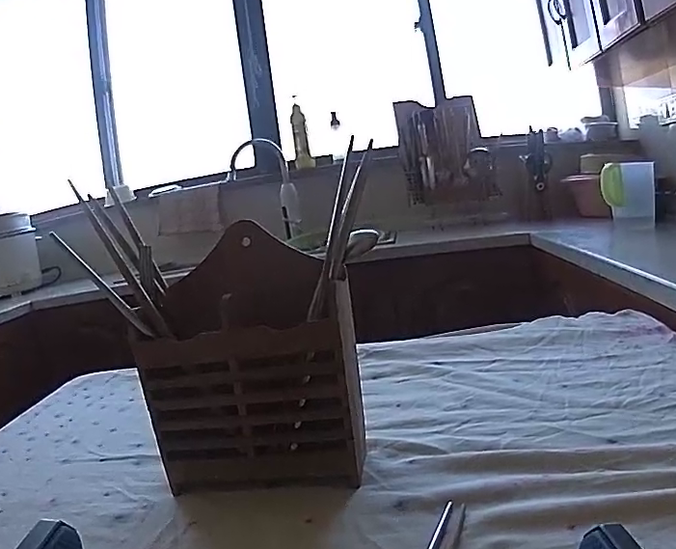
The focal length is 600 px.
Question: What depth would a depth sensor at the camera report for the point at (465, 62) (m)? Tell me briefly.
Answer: 2.12 m, roughly.

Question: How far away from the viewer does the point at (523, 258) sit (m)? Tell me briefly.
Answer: Somewhere near 1.45 m.

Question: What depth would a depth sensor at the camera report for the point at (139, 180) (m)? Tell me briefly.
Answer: Roughly 2.32 m.

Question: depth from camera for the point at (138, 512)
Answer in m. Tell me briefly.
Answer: Looks like 0.38 m.

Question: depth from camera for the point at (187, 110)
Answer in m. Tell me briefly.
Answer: Roughly 2.27 m.

